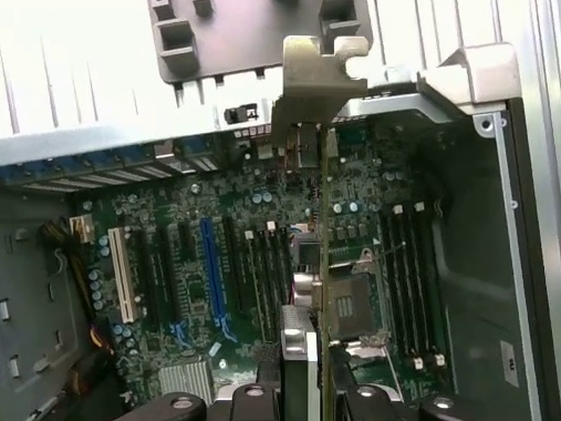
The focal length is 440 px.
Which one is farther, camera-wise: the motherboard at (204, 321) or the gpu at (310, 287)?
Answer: The motherboard.
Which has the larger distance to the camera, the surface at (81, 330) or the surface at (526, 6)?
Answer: The surface at (526, 6).
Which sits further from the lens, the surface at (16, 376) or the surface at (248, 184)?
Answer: The surface at (248, 184).
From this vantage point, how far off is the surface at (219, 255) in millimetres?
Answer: Approx. 402mm.
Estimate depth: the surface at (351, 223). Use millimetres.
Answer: Approx. 408mm.
